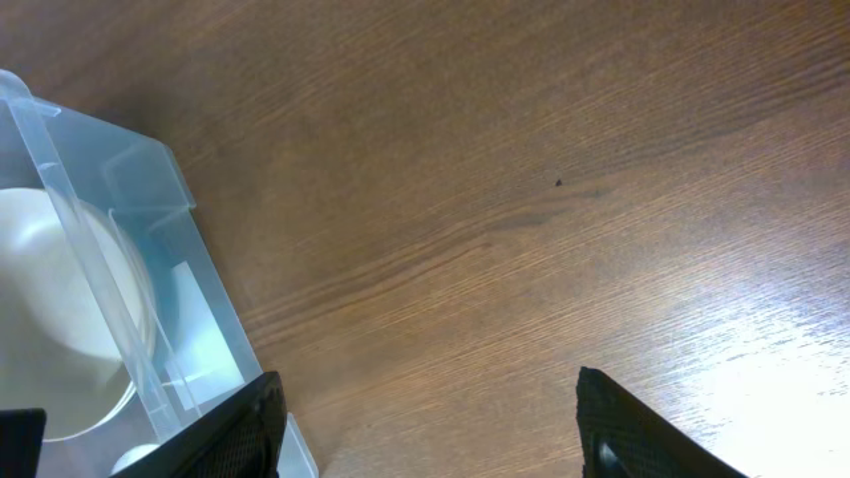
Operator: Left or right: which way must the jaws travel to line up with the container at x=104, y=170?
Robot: Left
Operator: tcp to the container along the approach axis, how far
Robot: Approximately 0.224m
